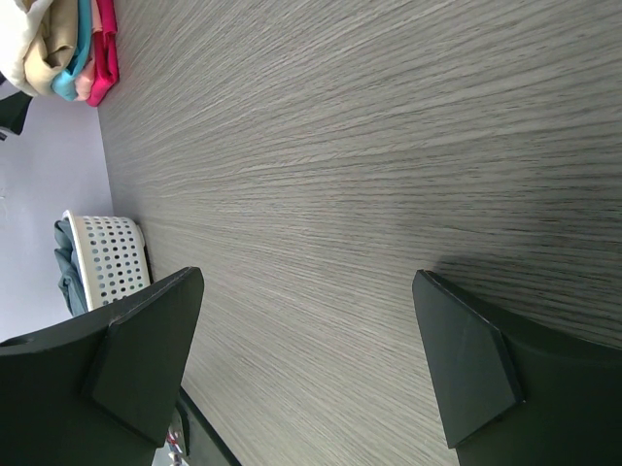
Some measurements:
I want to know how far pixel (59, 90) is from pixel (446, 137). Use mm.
622 mm.
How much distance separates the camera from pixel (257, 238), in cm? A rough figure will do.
26 cm.
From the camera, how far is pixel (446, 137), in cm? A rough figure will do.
13 cm.
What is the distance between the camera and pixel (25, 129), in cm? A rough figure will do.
70 cm.
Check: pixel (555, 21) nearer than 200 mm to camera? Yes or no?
Yes.
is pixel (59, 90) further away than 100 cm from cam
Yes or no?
No.
